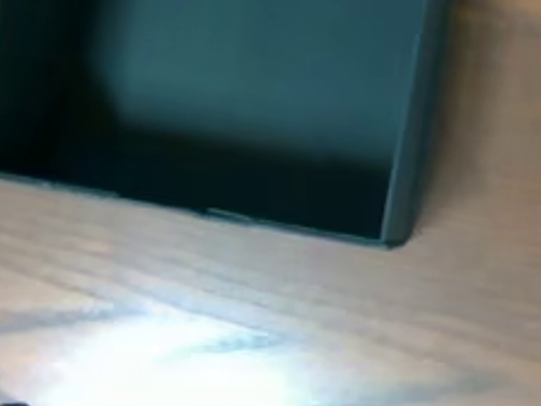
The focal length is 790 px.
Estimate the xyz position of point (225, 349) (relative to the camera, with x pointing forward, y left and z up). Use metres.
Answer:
(0.423, 0.021, -0.076)

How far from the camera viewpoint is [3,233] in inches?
18.10

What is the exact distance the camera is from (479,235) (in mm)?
388

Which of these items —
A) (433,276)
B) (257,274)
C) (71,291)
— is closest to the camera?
(433,276)

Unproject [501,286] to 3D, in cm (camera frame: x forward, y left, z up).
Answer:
(38.5, -11.7, -4.2)

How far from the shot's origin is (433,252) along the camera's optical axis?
0.395 meters

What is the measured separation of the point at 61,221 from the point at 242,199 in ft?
0.333

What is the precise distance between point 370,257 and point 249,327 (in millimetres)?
73

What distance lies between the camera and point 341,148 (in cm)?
40.9

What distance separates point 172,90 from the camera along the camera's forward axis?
43.5 centimetres

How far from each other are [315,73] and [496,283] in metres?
0.144

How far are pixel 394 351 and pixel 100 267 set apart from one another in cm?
16.4

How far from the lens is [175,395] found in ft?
1.412

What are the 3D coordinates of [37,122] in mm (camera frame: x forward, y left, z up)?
(425, 115, 42)

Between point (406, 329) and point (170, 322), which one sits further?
point (170, 322)

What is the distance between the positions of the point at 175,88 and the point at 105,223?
0.082m

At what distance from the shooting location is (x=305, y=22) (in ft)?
1.364

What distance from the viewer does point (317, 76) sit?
413 mm

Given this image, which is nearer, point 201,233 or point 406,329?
point 406,329

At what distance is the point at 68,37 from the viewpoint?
1.427 ft

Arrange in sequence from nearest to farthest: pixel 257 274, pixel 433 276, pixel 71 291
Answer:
pixel 433 276 < pixel 257 274 < pixel 71 291

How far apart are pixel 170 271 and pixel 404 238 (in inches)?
4.98
